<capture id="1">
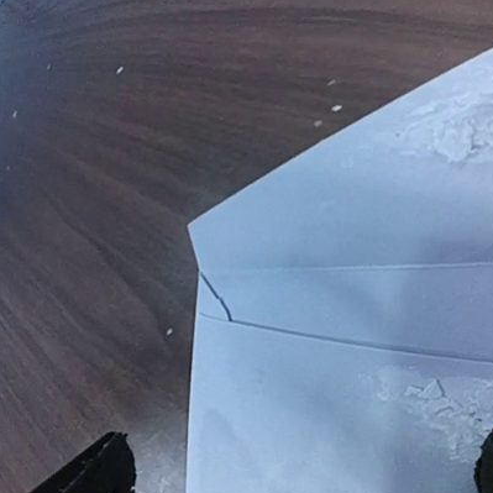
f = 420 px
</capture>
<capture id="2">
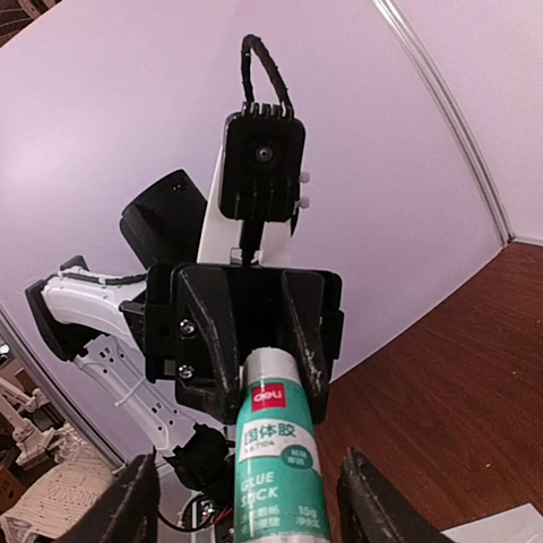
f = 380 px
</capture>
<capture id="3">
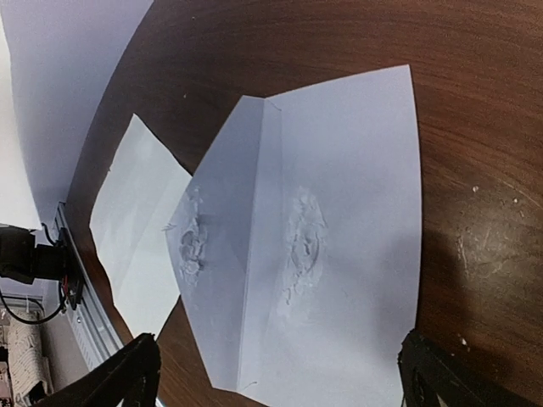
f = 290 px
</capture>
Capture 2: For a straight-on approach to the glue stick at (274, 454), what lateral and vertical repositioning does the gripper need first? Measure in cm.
right: 0.6 cm, up: 1.1 cm

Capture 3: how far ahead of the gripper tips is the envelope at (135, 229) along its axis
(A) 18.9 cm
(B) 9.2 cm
A

